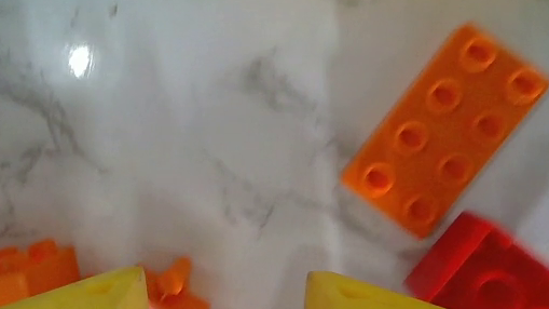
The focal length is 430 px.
Going from the top of the image toward the bottom, which do you get to later: the red brick @ 494,276 or the flat orange eight-stud brick @ 445,140?
Answer:
the red brick
When the red brick @ 494,276 is dragged toward the photo's centre, which side of it leads, left or right?
Answer:
left
